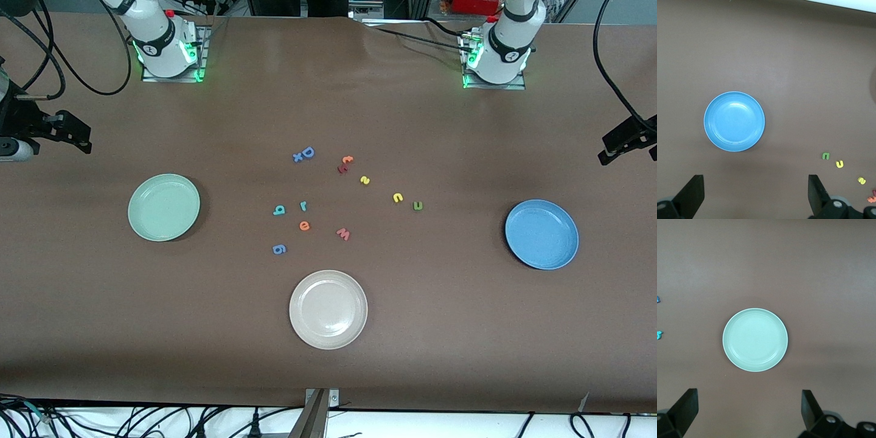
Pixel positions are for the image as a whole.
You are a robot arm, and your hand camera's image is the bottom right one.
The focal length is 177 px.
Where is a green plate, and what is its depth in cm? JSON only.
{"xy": [755, 339], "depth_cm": 55.8}
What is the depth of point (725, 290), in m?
0.541
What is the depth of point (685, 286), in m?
0.540
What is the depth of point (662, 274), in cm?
53.4
